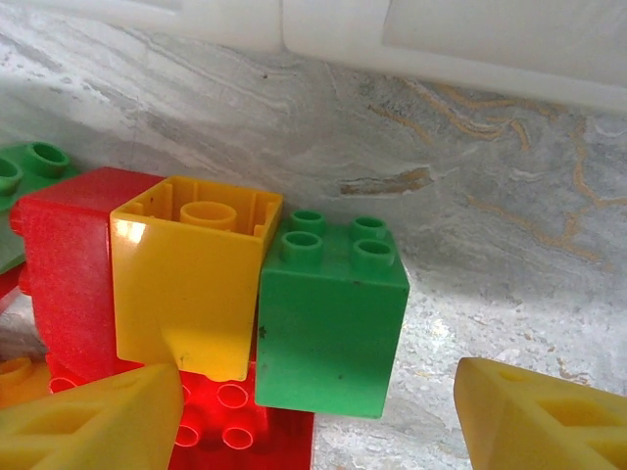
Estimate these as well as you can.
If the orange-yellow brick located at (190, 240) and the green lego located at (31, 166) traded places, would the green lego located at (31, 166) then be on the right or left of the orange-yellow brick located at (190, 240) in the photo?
right

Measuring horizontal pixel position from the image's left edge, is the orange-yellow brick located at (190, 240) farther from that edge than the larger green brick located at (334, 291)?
no

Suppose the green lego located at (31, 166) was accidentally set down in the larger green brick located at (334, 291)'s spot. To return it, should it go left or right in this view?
left

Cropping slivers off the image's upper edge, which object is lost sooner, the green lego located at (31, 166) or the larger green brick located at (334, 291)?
the green lego

